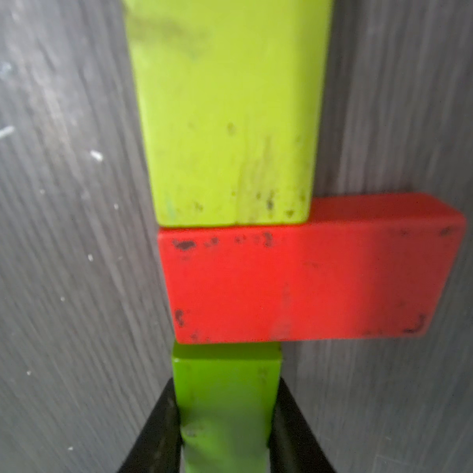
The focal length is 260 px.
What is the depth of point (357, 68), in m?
0.05
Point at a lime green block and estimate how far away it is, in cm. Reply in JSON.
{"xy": [225, 377], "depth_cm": 7.3}
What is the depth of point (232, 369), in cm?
7.2
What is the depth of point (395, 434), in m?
0.11
